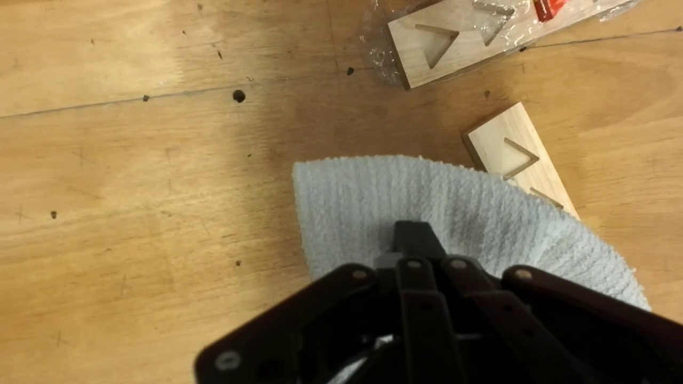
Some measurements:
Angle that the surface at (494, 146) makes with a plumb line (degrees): 89
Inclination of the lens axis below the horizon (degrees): 81
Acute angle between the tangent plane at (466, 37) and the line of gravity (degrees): 88
